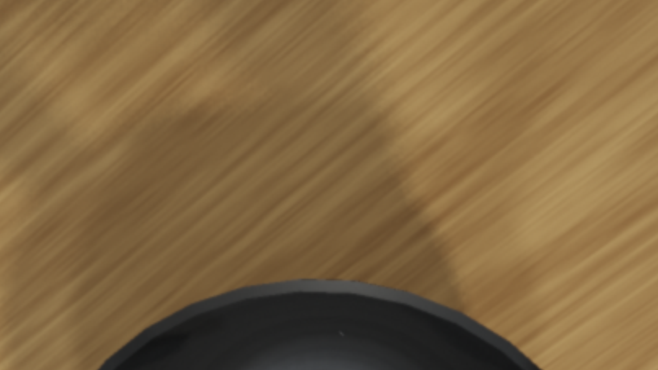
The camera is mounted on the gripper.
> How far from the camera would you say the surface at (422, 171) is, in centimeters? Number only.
15.7
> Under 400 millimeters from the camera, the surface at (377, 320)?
yes
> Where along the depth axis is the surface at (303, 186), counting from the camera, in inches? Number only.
6.3
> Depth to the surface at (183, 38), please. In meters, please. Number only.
0.160
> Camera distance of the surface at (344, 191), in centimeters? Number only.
16.0
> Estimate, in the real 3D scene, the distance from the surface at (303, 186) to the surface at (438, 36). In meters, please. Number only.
0.065
